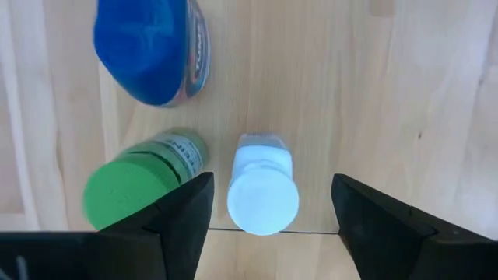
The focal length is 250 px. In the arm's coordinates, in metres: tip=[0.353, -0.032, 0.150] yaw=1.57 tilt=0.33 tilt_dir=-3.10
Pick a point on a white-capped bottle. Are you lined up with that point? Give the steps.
White-capped bottle: at (263, 194)
Where the gripper would land: (271, 177)
Error right in the picture ≈ -0.004 m
Error up in the picture ≈ -0.010 m
Picture right, in the arm's axes = (cos(yaw), sin(yaw)) = (cos(1.57), sin(1.57)) = (0.001, 1.000)
Picture up, in the arm's axes = (-sin(yaw), cos(yaw)) = (-1.000, 0.001)
Move = error right * picture right + error up * picture up = -0.004 * (0.001, 1.000) + (-0.010) * (-1.000, 0.001) = (0.010, -0.004) m
New position = tip + move = (0.353, -0.032) + (0.010, -0.004) = (0.363, -0.036) m
Length of the move = sqrt(0.010^2 + (-0.004)^2) = 0.011 m
Lined up (within 0.02 m)? 0.011 < 0.02, so yes
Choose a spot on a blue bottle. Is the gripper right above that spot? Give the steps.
Blue bottle: at (151, 38)
Where the gripper would land: (271, 177)
Error right in the picture ≈ -0.054 m
Error up in the picture ≈ 0.067 m
Picture right, in the arm's axes = (cos(yaw), sin(yaw)) = (cos(1.57), sin(1.57)) = (0.001, 1.000)
Picture up, in the arm's axes = (-sin(yaw), cos(yaw)) = (-1.000, 0.001)
Move = error right * picture right + error up * picture up = -0.054 * (0.001, 1.000) + 0.067 * (-1.000, 0.001) = (-0.067, -0.054) m
New position = tip + move = (0.353, -0.032) + (-0.067, -0.054) = (0.286, -0.086) m
Length of the move = sqrt((-0.067)^2 + (-0.054)^2) = 0.086 m
Lined up (within 0.02 m)? 0.086 >= 0.02, so no
